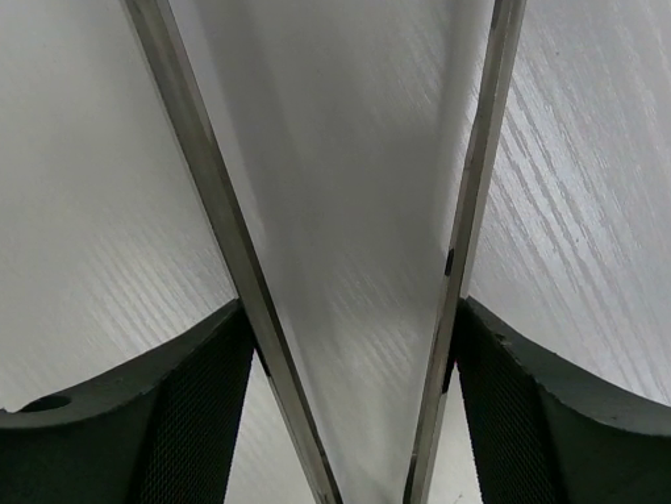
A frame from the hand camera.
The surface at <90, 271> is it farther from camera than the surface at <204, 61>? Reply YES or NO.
YES
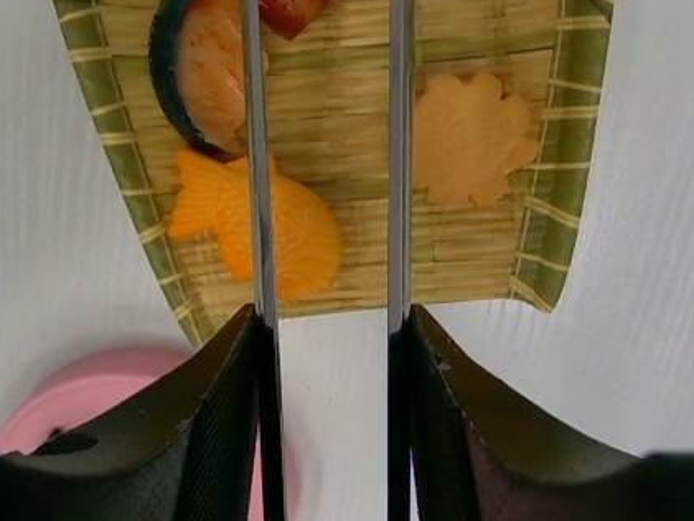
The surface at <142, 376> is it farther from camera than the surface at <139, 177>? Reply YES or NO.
YES
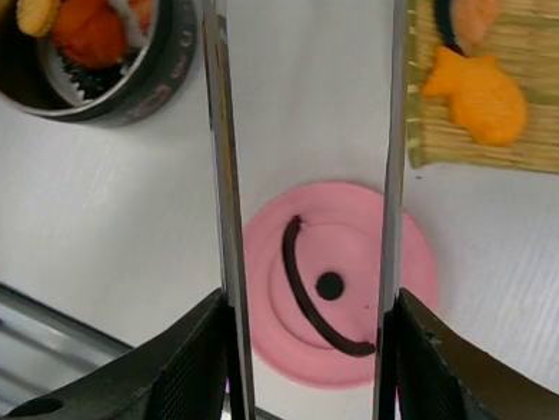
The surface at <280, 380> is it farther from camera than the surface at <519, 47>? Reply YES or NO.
YES
